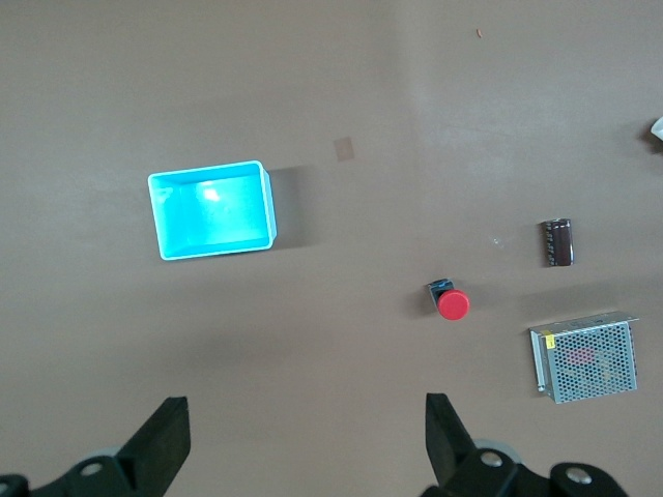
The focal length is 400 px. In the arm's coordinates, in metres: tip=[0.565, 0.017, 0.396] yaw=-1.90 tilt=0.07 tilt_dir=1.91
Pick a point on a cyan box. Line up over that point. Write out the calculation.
Cyan box: pixel (267, 205)
Spot straight below the gripper: (343, 259)
Error right in the image: about -0.091 m
Error up in the image: about 0.078 m
Image right, in the arm's axes = (cos(yaw), sin(yaw)) = (cos(-1.90), sin(-1.90)) = (-0.323, -0.946)
Image up, in the arm's axes = (-sin(yaw), cos(yaw)) = (0.946, -0.323)
Move = error right * image right + error up * image up = -0.091 * (-0.323, -0.946) + 0.078 * (0.946, -0.323) = (0.103, 0.061) m
Target = tip + move = (0.565, 0.017) + (0.103, 0.061) = (0.668, 0.078) m
Length of the move = sqrt(0.103^2 + 0.061^2) = 0.120 m
Lined up already (within 0.02 m)? 0.120 >= 0.02, so no
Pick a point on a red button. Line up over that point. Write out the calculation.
Red button: pixel (451, 302)
Spot straight below the gripper: (343, 259)
Error right in the image: about 0.134 m
Error up in the image: about -0.043 m
Image right, in the arm's axes = (cos(yaw), sin(yaw)) = (cos(-1.90), sin(-1.90)) = (-0.323, -0.946)
Image up, in the arm's axes = (-sin(yaw), cos(yaw)) = (0.946, -0.323)
Move = error right * image right + error up * image up = 0.134 * (-0.323, -0.946) + (-0.043) * (0.946, -0.323) = (-0.084, -0.113) m
Target = tip + move = (0.565, 0.017) + (-0.084, -0.113) = (0.481, -0.096) m
Length of the move = sqrt((-0.084)^2 + (-0.113)^2) = 0.141 m
Lined up already (within 0.02 m)? 0.141 >= 0.02, so no
